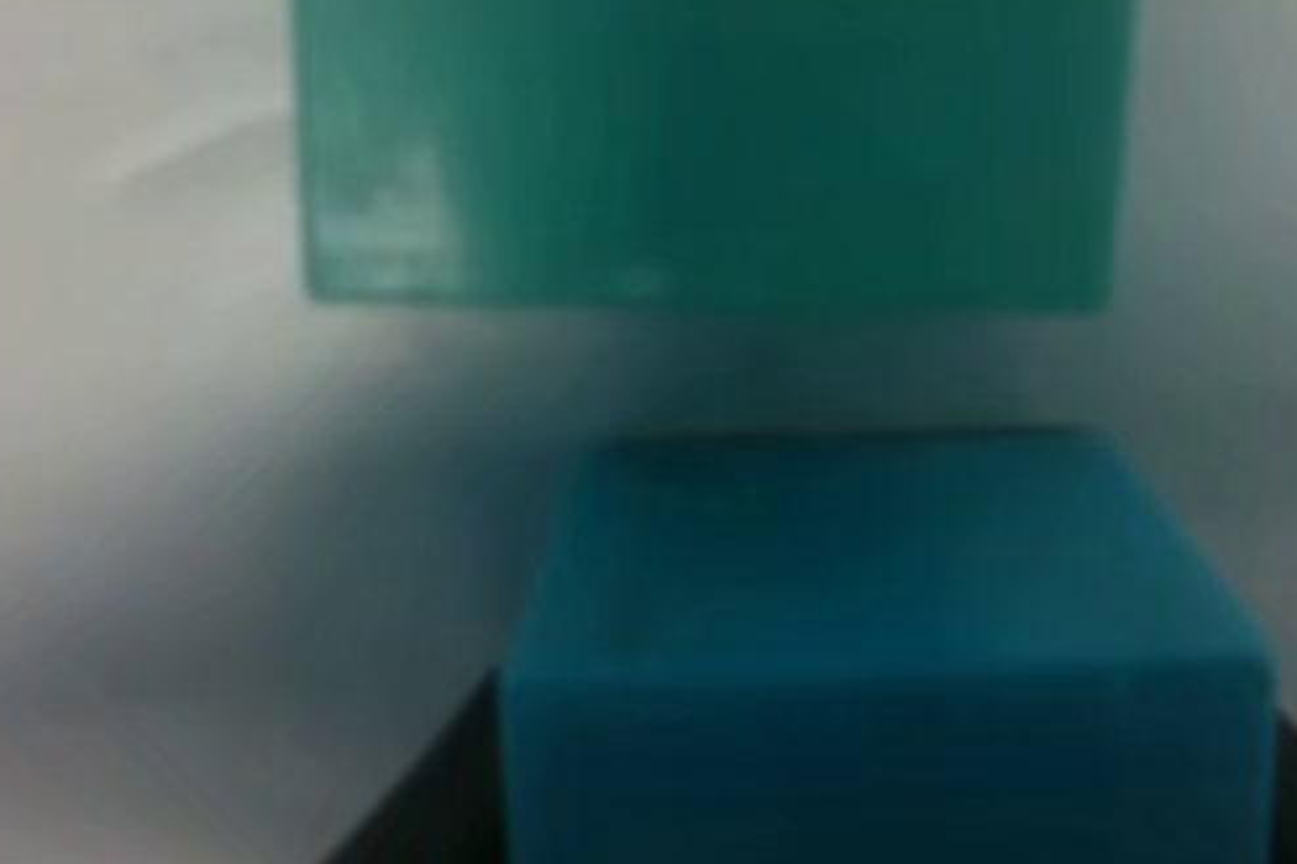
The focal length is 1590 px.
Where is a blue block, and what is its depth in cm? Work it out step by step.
Pixel: (849, 694)
Endpoints: (502, 694), (1274, 694)
Apparent size = 1274 - 502 = 772 px
Real size: about 4.5 cm
Distance = focal length * real size / apparent size = 1590 * 4.5 / 772 = 9.3 cm
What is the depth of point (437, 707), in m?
0.126
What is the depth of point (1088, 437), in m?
0.127
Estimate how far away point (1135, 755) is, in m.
0.095
